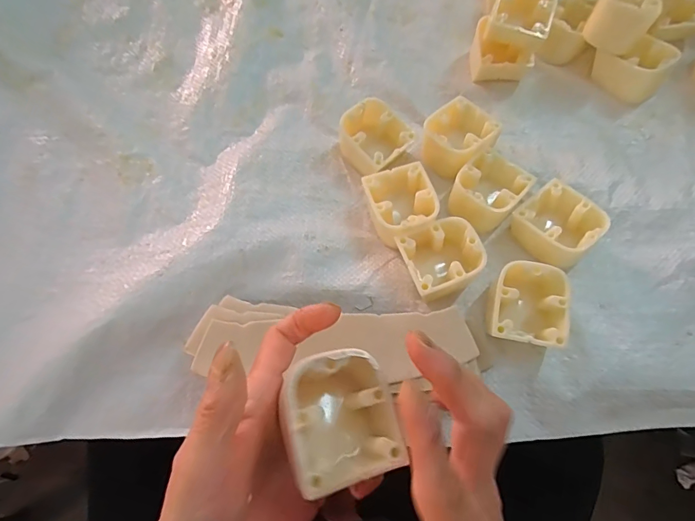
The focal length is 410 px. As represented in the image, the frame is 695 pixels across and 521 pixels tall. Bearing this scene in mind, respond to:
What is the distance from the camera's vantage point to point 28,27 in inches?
16.98

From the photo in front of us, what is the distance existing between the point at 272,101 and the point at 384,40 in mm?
133

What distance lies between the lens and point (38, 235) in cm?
33.9

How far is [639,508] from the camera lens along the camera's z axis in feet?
2.88

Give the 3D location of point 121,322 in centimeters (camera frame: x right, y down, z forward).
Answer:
(-16.1, 4.4, 29.2)

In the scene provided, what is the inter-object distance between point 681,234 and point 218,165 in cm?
38.5

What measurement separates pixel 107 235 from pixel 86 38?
24.8 cm

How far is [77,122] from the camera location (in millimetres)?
384

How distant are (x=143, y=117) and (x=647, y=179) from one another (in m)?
0.45

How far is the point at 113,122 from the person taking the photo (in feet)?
1.26

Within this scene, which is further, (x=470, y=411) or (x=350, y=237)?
(x=350, y=237)

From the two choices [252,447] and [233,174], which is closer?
[252,447]

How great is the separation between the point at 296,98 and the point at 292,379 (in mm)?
298

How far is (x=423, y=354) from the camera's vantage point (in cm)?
17.5

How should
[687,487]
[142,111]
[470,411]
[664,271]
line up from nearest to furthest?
[470,411], [664,271], [142,111], [687,487]

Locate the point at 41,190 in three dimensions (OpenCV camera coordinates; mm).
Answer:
(-267, -61, 359)

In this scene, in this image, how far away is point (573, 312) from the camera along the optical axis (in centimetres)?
31.3

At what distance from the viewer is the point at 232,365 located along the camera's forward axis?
0.16 m

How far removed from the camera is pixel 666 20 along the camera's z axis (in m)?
0.39

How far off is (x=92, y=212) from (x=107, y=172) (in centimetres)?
3.9

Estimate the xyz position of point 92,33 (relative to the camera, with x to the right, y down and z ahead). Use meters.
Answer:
(-0.272, -0.242, 0.439)

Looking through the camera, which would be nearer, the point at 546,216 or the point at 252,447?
the point at 252,447

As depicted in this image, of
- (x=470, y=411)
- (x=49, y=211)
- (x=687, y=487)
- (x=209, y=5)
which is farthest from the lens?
(x=687, y=487)
